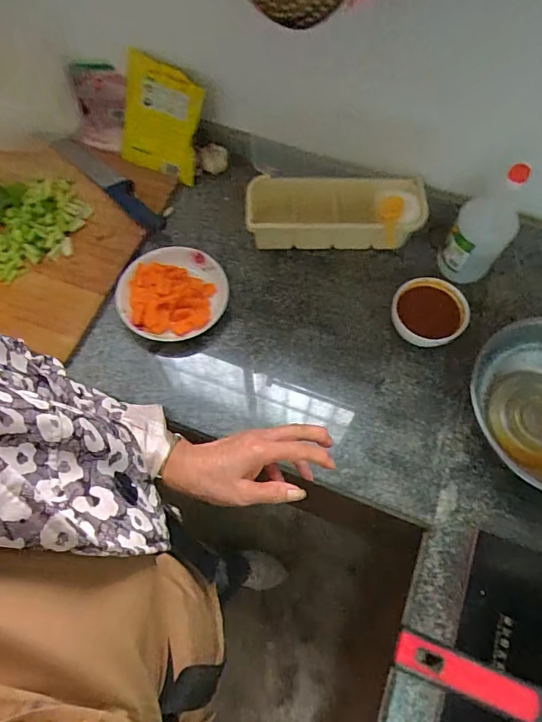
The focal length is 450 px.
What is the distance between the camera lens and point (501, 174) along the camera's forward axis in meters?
0.77

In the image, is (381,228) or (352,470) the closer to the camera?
(352,470)

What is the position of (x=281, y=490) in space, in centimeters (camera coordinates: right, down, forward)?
(1.1, 12.8, 44.9)

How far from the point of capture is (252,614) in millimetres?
1241

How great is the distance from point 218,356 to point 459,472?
1.311 feet

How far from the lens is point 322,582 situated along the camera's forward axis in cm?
124.1

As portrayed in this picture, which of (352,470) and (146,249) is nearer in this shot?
(352,470)

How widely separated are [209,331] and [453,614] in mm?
520

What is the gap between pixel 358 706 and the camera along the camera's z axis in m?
1.11

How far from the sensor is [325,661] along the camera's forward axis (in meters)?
1.17

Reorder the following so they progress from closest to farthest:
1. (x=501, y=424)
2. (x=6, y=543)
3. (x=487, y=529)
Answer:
1. (x=6, y=543)
2. (x=487, y=529)
3. (x=501, y=424)

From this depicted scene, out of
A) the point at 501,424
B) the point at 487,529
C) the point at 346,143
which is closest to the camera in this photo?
the point at 487,529

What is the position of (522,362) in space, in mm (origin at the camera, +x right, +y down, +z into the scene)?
(385, 3, 693)

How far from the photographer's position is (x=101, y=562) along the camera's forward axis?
26.3 cm

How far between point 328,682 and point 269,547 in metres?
0.35

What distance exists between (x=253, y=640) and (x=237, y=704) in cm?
15.2

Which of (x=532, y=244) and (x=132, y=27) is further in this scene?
(x=532, y=244)

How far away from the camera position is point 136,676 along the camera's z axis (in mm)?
276

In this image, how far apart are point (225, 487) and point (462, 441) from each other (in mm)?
404

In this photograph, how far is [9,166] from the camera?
797 millimetres

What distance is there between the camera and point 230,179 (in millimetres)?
813

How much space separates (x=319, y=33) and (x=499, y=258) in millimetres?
470

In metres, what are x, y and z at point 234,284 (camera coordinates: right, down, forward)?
(-0.061, -0.126, 0.752)
